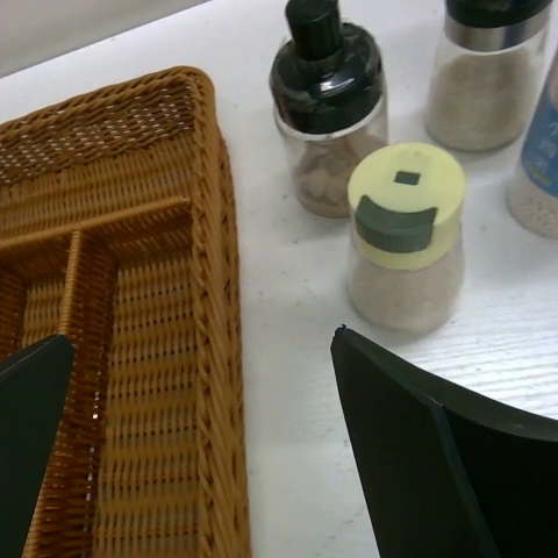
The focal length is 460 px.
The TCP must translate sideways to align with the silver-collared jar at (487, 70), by 16 cm right.
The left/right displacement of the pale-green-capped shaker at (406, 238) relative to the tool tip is 8 cm right.
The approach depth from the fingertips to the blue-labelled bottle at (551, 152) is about 11 cm.
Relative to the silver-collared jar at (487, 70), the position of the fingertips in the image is lower.
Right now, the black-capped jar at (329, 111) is 15 cm from the gripper tips.
